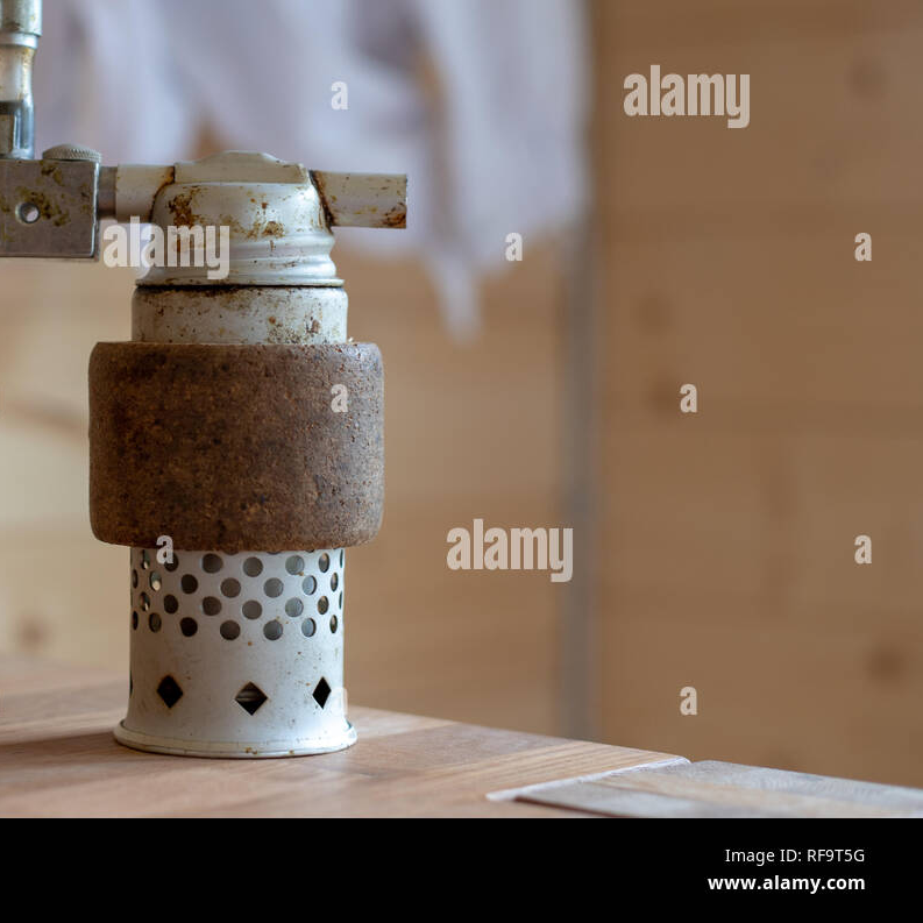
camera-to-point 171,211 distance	617 millimetres
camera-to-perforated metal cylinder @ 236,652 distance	610 millimetres
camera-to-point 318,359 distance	610 millimetres
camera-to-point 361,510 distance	616 millimetres
